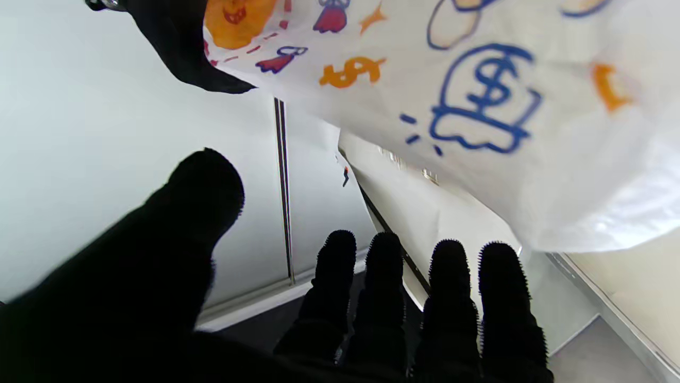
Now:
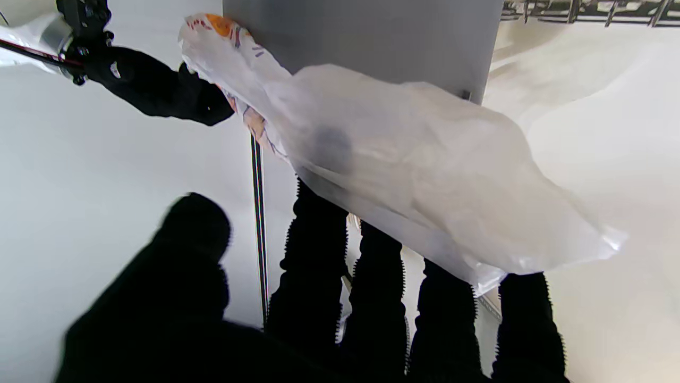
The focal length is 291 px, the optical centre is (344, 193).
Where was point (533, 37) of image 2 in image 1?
out of view
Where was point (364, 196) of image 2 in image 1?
moved
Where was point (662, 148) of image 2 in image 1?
out of view
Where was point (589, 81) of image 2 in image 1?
out of view
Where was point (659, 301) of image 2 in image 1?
out of view
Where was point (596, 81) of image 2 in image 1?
out of view
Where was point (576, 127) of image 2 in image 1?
out of view
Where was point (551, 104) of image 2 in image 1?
out of view
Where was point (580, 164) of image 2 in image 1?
out of view
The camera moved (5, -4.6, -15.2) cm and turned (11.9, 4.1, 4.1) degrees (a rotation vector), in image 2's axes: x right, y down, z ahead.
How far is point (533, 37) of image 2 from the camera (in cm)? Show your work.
In image 1: out of view, so can't triangulate
Estimated depth ≈ 46.8 cm
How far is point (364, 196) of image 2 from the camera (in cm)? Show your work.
In image 1: it moved, so can't triangulate
Estimated depth ≈ 10.0 cm
